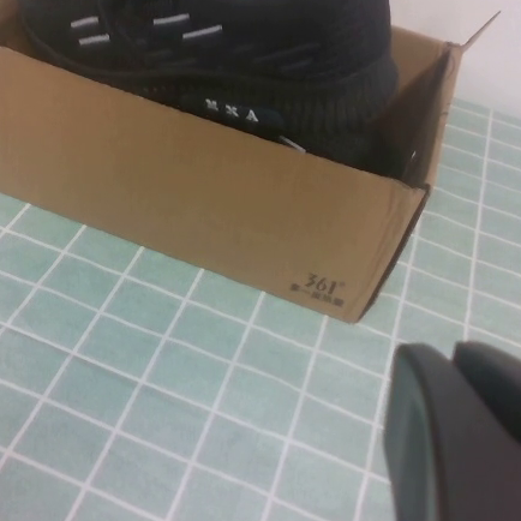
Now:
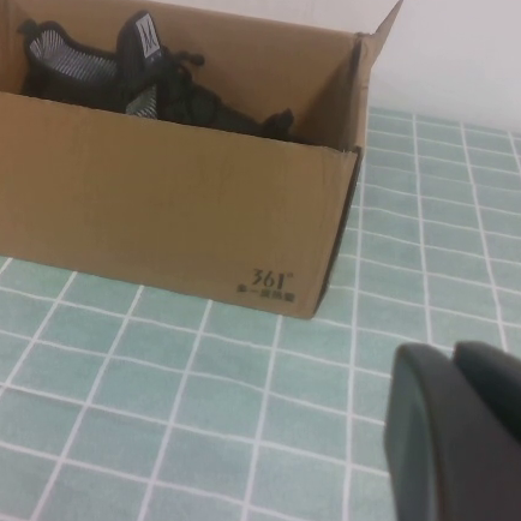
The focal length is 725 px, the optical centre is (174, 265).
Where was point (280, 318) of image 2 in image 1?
[325, 319]
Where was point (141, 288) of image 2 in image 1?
[201, 272]
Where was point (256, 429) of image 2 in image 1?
[289, 427]
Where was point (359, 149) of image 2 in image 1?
[428, 186]
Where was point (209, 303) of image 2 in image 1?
[261, 295]
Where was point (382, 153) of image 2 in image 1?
[452, 151]
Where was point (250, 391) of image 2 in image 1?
[288, 390]
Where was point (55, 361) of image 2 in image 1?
[118, 336]
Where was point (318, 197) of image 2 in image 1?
[380, 223]
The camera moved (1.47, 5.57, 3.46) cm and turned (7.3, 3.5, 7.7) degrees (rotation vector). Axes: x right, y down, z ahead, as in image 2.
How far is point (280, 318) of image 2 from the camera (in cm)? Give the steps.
Same point in image 1: (325, 319)
Lens distortion: small
Without the rotation = (325, 319) rotated by (-7.3, -3.5, -7.7) degrees = (294, 394)
Disparity in y = 394 - 318 = 76 px
Pixels from centre = 394 - 265 = 129 px
Depth = (focal length * move down - pixels from centre * move ahead) / disparity = (725 * 5.57 - 129 * 3.46) / 76 = (4038.25 - 446.34) / 76 = 3591.91 / 76 = 47.3 cm
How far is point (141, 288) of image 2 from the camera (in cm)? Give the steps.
Same point in image 1: (201, 272)
Lens distortion: small
Without the rotation = (201, 272) rotated by (-7.3, -3.5, -7.7) degrees = (164, 364)
Disparity in y = 364 - 288 = 76 px
Pixels from centre = 364 - 265 = 99 px
Depth = (focal length * move down - pixels from centre * move ahead) / disparity = (725 * 5.57 - 99 * 3.46) / 76 = (4038.25 - 342.54) / 76 = 3695.71 / 76 = 48.6 cm
